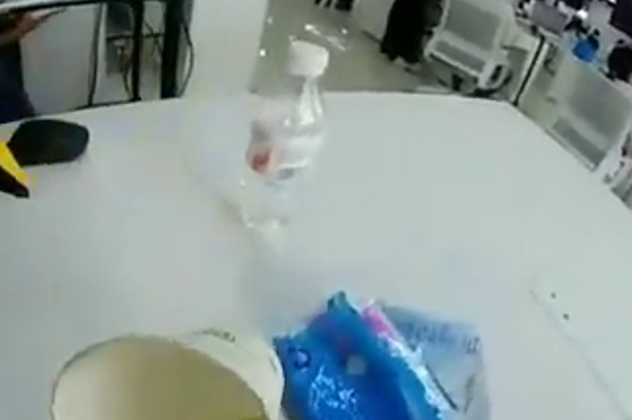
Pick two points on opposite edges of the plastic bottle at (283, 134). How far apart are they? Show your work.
True size ≈ 6.1 cm
Opposite edges: (249, 130), (323, 140)
Apparent size = √((323 - 249)² + (140 - 130)²) = 75 px
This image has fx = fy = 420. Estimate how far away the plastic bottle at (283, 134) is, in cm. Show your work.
Distance from the camera = focal length · true size / apparent size = 420 · 6.1 / 75 = 34.2 cm
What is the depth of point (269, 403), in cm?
12.1
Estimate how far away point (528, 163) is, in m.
0.680
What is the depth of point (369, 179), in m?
0.499
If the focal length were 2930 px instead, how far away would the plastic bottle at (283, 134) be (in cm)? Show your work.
Distance from the camera = focal length · true size / apparent size = 2930 · 6.1 / 75 = 238.3 cm
